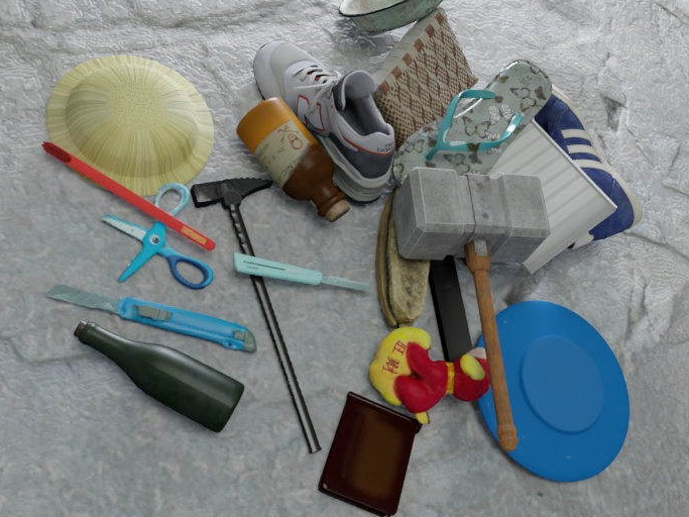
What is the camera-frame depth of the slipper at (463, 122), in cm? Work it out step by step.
Opposite edges: (397, 183), (532, 62)
Actual size across the line of sight ≈ 22.5 cm
Apparent size = √((532 - 397)² + (183 - 62)²) = 181 px
Focal length ≈ 930 px
Depth = focal length · actual size / apparent size = 930 · 22.5 / 181 = 115.6 cm
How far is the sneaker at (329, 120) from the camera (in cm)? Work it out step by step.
Opposite edges: (263, 45), (384, 189)
Actual size across the line of sight ≈ 22.4 cm
Apparent size = √((384 - 263)² + (189 - 45)²) = 188 px
Depth = focal length · actual size / apparent size = 930 · 22.4 / 188 = 110.8 cm
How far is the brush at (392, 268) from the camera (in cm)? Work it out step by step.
Opposite edges: (397, 189), (397, 327)
Actual size across the line of sight ≈ 16.3 cm
Apparent size = 327 - 189 = 138 px
Depth = focal length · actual size / apparent size = 930 · 16.3 / 138 = 109.8 cm
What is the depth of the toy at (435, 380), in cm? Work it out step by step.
Opposite edges: (369, 376), (489, 376)
Actual size across the line of sight ≈ 13.4 cm
Apparent size = 489 - 369 = 120 px
Depth = focal length · actual size / apparent size = 930 · 13.4 / 120 = 103.8 cm
